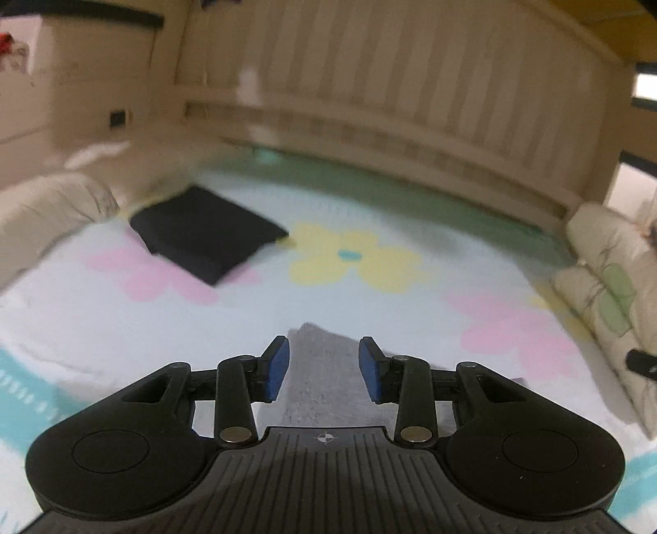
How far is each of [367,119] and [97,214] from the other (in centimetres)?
97.6

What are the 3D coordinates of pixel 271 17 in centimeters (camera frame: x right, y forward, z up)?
(-22.7, 88.8, 105.2)

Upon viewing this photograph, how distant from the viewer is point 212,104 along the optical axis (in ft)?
3.605

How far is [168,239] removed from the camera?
486 millimetres

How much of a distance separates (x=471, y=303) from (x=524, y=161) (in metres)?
0.964

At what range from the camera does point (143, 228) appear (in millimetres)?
499

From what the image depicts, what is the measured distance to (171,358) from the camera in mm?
318

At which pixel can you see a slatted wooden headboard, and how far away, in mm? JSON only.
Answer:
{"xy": [390, 103], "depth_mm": 1050}

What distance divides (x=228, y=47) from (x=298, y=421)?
1359mm

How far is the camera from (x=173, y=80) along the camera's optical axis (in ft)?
3.312

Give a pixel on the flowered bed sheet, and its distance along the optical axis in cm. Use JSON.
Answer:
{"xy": [370, 288], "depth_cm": 52.6}

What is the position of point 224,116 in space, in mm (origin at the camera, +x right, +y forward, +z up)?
(-440, 1124, 685)

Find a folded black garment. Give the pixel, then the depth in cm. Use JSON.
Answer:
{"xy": [205, 236], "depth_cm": 51.1}

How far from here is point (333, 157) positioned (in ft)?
3.819

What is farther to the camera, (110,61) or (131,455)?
(110,61)

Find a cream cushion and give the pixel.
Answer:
[45,210]

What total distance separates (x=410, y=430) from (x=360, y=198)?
2.974 ft

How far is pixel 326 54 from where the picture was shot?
968 millimetres

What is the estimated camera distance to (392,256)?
64.6cm

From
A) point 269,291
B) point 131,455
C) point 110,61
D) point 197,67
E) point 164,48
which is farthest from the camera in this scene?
point 197,67

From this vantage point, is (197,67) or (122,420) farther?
(197,67)
